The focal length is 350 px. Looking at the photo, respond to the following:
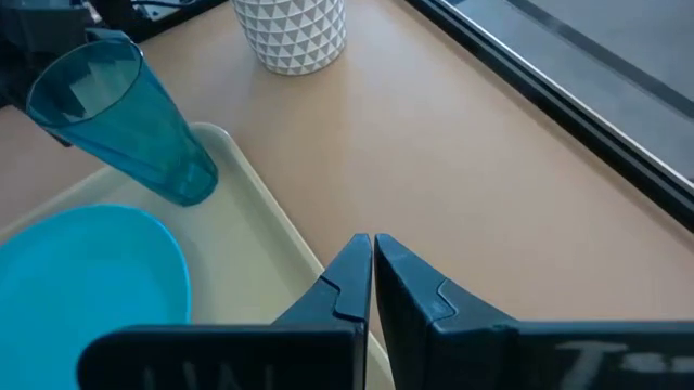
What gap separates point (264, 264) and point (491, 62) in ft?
1.19

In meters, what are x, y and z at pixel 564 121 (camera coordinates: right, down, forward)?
(0.236, -0.081, 0.376)

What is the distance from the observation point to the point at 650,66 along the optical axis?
1561mm

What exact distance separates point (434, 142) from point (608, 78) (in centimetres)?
166.0

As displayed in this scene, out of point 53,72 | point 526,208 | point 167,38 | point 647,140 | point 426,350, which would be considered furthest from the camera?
point 647,140

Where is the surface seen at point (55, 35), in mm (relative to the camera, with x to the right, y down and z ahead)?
(-235, -132, 285)

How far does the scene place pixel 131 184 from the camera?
42.1 centimetres

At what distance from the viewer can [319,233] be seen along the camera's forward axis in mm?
363

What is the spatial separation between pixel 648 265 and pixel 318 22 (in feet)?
1.39

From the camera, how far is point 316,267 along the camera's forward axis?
1.109ft

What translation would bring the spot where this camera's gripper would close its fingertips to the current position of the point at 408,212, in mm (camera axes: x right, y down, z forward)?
(54, -3, 251)

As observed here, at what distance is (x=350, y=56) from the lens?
493 millimetres

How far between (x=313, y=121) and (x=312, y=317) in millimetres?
403

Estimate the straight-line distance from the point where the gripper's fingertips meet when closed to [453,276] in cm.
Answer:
24.0

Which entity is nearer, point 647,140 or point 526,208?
point 526,208

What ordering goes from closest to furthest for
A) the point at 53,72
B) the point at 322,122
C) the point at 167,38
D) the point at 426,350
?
1. the point at 426,350
2. the point at 53,72
3. the point at 322,122
4. the point at 167,38

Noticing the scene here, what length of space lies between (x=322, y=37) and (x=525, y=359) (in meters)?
0.47

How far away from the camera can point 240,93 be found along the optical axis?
49.2 centimetres

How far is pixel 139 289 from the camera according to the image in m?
0.35

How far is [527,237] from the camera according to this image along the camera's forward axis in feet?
1.09

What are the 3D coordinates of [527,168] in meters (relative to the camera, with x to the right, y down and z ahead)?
(0.189, -0.030, 0.364)

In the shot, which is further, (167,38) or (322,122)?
(167,38)

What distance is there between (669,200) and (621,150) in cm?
6.1

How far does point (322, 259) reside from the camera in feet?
1.14

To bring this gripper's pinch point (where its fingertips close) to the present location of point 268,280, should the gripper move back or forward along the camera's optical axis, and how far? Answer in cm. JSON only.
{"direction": "forward", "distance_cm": 23.1}

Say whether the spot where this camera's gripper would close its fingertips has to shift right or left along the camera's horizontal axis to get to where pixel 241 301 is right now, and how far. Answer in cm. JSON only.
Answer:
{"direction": "left", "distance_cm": 10.7}

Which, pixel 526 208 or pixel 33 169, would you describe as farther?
pixel 33 169
